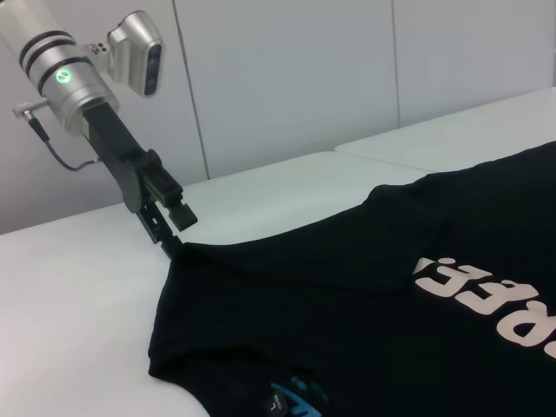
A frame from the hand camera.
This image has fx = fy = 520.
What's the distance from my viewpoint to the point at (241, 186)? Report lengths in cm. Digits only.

77.4

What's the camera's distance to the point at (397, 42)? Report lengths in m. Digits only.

0.975

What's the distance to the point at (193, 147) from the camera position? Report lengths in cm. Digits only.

87.3

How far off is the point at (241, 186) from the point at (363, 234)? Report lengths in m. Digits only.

0.304

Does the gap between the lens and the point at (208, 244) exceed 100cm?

Nope.

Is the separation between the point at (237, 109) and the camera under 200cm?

Yep.

